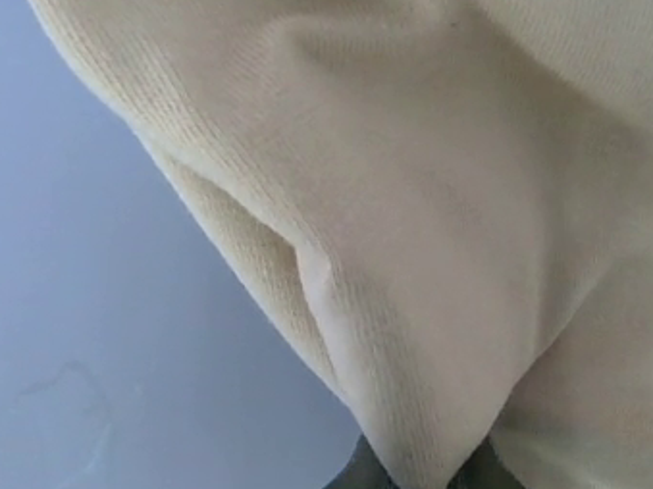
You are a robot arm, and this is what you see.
What's the z-distance of the spot at x=74, y=436 from the camera?
7.2 in.
Estimate the distance from the camera to the spot at x=496, y=405.
5.0 in.
How far are the spot at x=20, y=362 and the spot at x=326, y=222 from each other?
4.0 in.
Depth to the spot at x=20, y=362, please.
7.1 in.
how far away is the spot at x=326, y=222 from the camera in this shot
4.5 in.
What's the camera's distance to the spot at x=625, y=153?
5.6 in.
Please tell me the depth of the spot at x=509, y=183 as seen from the camera.
5.4 in.
How far is the spot at x=216, y=81 from me, looking through this camera?
4.6 in.
